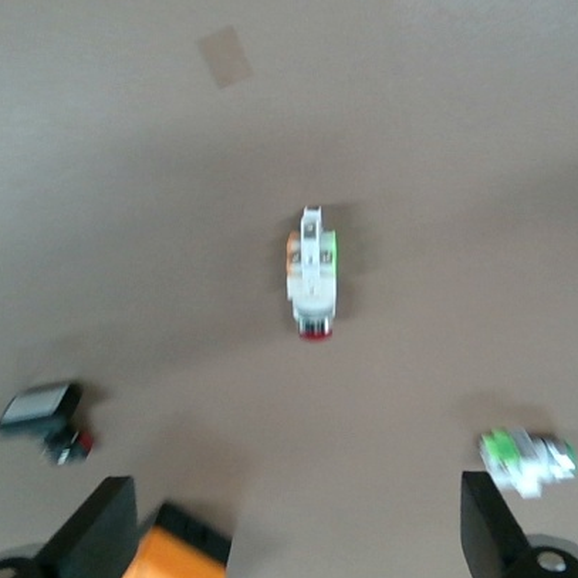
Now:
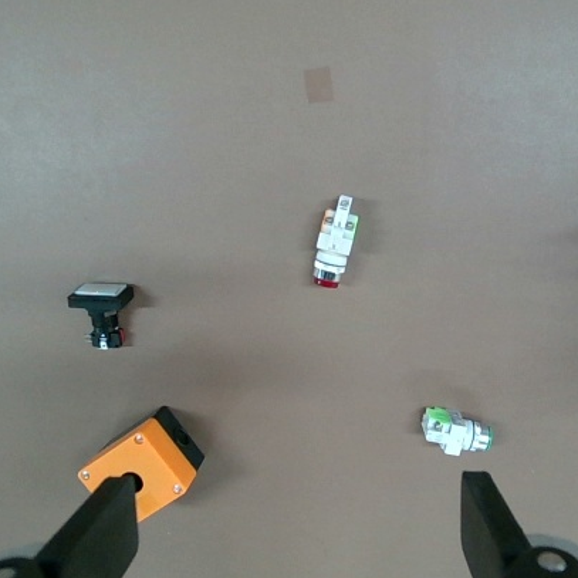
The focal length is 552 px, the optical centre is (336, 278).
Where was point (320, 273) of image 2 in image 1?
[302, 326]
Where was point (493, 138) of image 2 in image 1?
[502, 70]
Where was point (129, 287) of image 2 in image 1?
[71, 387]
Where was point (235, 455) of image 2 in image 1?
[265, 529]
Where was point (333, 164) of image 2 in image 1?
[280, 167]
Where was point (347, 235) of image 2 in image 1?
[325, 271]
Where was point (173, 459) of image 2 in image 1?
[192, 572]
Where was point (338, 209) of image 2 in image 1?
[304, 239]
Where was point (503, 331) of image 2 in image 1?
[564, 325]
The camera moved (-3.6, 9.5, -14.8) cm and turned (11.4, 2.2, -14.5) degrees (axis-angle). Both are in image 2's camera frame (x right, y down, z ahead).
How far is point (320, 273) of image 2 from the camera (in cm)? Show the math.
In image 1: (302, 326)
Lens distortion: small
With the camera's turn undone = (302, 326) rotated by (-11.4, -2.2, 14.5) degrees = (254, 426)
Disparity in y = 426 - 273 = 153 px
Pixels from centre = 426 - 278 = 148 px
Depth = (focal length × move down - pixels from centre × move ahead) / disparity = (552 × 9.5 - 148 × (-14.8)) / 153 = (5244 - (-2190.4)) / 153 = 7434.4 / 153 = 48.6 cm
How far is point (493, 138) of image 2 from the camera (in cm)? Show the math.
In image 1: (502, 70)
Lens distortion: small
With the camera's turn undone = (502, 70) rotated by (-11.4, -2.2, 14.5) degrees = (503, 231)
Disparity in y = 231 - 138 = 93 px
Pixels from centre = 231 - 278 = -47 px
Depth = (focal length × move down - pixels from centre × move ahead) / disparity = (552 × 9.5 - (-47) × (-14.8)) / 93 = (5244 - 695.6) / 93 = 4548.4 / 93 = 48.9 cm
